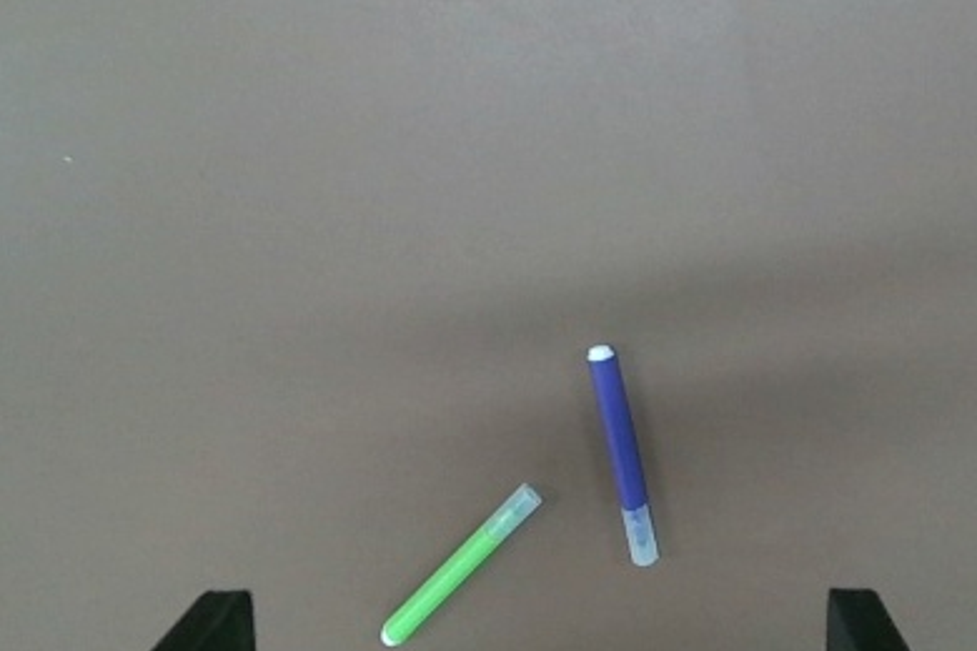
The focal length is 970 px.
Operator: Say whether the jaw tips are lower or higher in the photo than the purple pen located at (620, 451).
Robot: The jaw tips are lower in the photo.
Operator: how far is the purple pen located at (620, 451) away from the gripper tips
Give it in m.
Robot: My estimate: 0.396 meters.
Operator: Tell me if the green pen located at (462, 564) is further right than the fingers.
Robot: No
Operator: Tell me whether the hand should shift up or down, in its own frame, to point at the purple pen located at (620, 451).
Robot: The gripper should go down.
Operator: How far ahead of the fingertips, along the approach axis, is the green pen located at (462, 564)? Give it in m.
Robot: About 0.395 meters, forward only.
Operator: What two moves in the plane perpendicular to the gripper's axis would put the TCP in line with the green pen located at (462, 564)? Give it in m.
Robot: It's 0.074 meters left and 0.161 meters down.
